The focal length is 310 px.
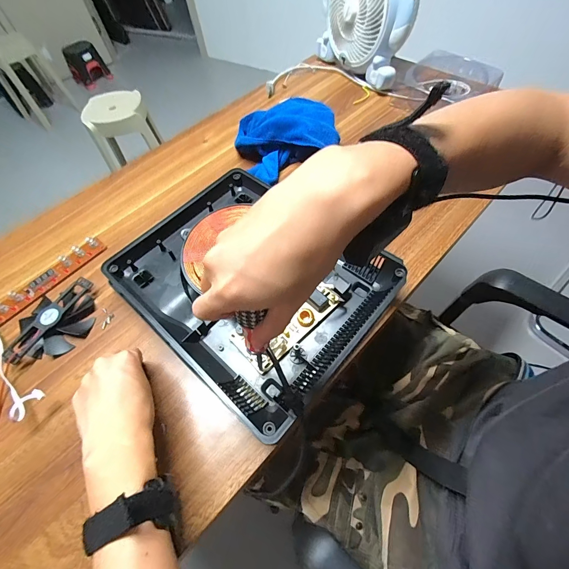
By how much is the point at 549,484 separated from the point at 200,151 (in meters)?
0.72

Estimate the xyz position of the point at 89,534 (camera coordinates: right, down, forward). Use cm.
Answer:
(-14.2, 18.3, 22.4)

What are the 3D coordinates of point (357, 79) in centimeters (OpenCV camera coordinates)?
(17.7, -49.5, 74.1)

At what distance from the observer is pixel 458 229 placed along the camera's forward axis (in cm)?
48.8

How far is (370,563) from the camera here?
1.375 ft

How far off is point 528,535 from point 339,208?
341mm

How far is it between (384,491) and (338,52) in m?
0.91

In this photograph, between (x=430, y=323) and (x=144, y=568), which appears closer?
(x=144, y=568)

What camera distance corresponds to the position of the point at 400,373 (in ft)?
1.81

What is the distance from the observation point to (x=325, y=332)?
39.5cm

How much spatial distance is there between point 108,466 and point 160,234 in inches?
13.90

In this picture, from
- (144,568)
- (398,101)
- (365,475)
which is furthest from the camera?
(398,101)

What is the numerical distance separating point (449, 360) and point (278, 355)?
1.114 ft

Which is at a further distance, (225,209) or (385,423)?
(385,423)

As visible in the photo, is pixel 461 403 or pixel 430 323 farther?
pixel 430 323

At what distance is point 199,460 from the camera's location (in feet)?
1.14

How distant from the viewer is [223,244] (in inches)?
7.78

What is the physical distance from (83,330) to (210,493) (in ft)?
0.94

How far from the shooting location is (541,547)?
0.25m

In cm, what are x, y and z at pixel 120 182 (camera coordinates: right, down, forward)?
(-33.1, -20.6, 61.7)

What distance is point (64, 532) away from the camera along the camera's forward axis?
12.62 inches

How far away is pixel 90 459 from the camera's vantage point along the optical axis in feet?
0.83

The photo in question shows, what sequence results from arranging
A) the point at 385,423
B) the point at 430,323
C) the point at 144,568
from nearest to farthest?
the point at 144,568 < the point at 385,423 < the point at 430,323
